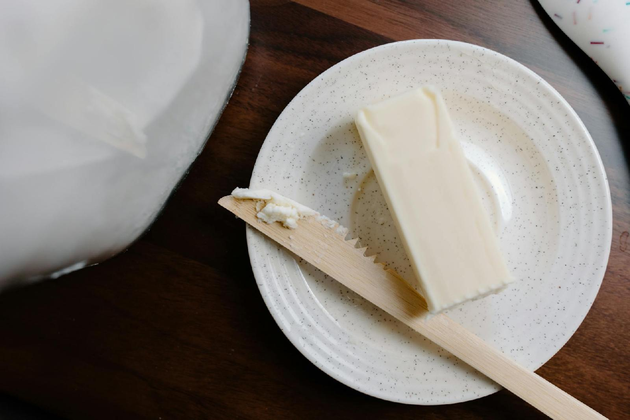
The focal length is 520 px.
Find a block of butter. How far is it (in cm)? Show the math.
Location: (433, 198)
Edges: (393, 98), (472, 297)
Size in the image = sqrt((472 - 393)^2 + (297 - 98)^2) = 214 px
Real size ≈ 8.7 cm
Depth = focal length * real size / size in the image = 520 * 8.7 / 214 = 21.1 cm
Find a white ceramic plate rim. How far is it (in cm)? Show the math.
Location: (592, 150)
Edges: (279, 324), (579, 117)
Size in the image = sqrt((579 - 279)^2 + (324 - 117)^2) = 364 px
Real size ≈ 15.4 cm
Depth = focal length * real size / size in the image = 520 * 15.4 / 364 = 22.0 cm
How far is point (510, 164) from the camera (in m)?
0.23
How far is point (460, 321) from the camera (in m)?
0.23
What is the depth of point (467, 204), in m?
0.21
